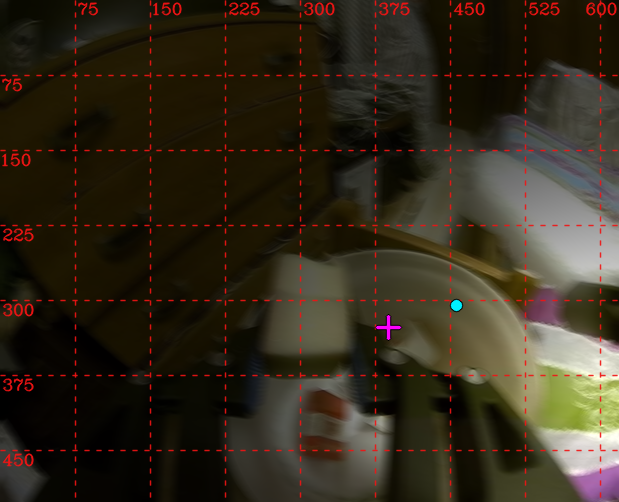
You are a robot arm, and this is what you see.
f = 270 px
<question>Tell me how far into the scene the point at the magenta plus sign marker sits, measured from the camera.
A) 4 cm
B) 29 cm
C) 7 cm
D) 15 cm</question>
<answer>B</answer>
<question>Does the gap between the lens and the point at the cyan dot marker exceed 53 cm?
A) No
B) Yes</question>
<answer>A</answer>
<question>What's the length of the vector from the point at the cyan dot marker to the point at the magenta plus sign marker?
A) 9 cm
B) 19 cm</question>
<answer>A</answer>
